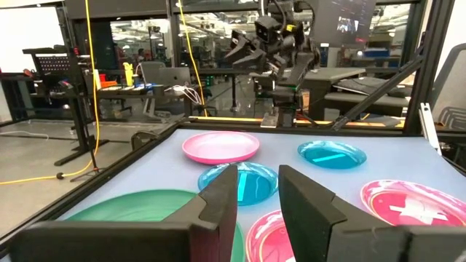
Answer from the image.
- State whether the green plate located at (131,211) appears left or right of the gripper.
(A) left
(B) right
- A
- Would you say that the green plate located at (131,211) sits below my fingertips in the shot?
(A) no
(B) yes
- B
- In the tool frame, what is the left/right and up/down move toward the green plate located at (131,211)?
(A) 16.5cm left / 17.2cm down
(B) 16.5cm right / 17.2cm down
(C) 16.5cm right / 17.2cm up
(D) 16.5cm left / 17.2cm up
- A
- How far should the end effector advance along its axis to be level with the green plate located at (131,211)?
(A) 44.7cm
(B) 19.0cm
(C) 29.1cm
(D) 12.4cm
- B
